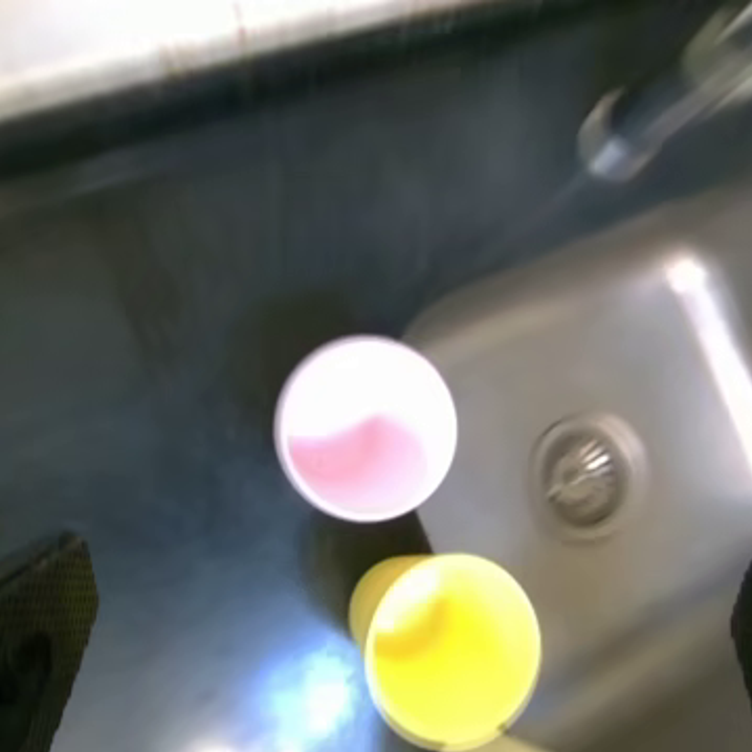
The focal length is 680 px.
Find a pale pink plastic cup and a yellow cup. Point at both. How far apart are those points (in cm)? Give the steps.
Pale pink plastic cup: at (363, 428), depth ~ 30.4 cm
Yellow cup: at (443, 618), depth ~ 31.4 cm
Difference in the image plane ~ 9.6 cm
Depth difference = 31.4 - 30.4 = 1.0 cm
Straight-line distance = sqrt(difference in the image plane**2 + depth difference**2) = sqrt(9.6**2 + 1.0**2) = 9.7 cm
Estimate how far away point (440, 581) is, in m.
0.30
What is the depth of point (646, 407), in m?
0.42
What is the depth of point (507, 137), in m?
0.41
